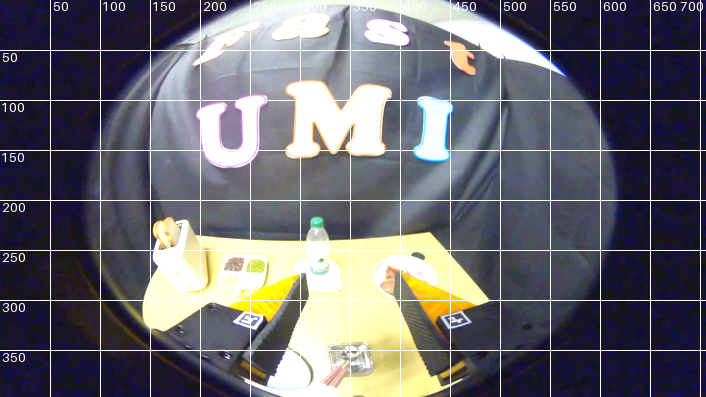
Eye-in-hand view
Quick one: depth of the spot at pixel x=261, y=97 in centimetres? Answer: 44.5 cm.
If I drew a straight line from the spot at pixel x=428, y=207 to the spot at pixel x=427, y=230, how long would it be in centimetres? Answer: 14.1 cm.
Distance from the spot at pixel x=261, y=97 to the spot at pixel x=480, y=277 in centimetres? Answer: 136.6 cm.
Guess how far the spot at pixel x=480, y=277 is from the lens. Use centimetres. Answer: 74.4 cm.
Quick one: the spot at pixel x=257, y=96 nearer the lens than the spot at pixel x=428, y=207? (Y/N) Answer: Y.
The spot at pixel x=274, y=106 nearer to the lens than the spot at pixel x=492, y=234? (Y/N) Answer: Y.
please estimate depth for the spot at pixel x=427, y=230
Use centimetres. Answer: 80.8 cm.
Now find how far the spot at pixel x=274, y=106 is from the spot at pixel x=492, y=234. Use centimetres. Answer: 113.5 cm.
